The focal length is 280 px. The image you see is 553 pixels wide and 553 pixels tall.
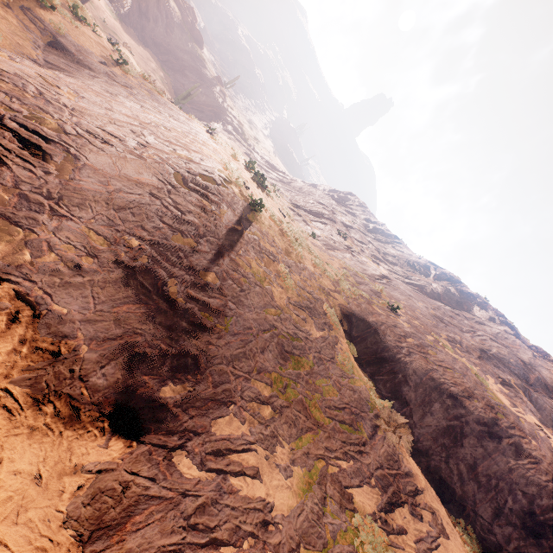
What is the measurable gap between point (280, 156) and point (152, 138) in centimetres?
7455

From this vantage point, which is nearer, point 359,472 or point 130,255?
point 130,255

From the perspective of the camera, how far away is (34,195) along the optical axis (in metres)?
4.52

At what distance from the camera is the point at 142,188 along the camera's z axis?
6.18 metres

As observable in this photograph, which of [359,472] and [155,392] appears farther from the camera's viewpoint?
[359,472]

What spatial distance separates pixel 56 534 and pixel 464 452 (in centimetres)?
1128

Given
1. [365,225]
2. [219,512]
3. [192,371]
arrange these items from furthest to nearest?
[365,225] > [192,371] > [219,512]

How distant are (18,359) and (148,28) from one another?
60.9 m

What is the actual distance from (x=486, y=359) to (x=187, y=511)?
2052 centimetres

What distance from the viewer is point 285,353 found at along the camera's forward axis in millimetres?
7016

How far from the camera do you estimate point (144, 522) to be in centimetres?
343

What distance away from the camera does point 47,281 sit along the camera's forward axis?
4.16m

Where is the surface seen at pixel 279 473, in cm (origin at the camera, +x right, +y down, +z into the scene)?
(5, 345, 483)

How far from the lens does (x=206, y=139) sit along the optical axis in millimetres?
11406

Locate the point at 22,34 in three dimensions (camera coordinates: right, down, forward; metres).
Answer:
(-8.34, -7.97, 9.09)

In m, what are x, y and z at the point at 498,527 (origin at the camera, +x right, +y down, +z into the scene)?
(6.51, 7.38, 8.12)

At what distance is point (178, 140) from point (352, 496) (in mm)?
10074

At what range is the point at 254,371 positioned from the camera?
598 centimetres

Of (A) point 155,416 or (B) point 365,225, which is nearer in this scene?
(A) point 155,416

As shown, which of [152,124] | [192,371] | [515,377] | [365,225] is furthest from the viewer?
[365,225]

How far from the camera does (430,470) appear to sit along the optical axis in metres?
8.95

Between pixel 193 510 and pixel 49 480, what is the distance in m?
1.80

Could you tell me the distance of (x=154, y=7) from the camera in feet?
148
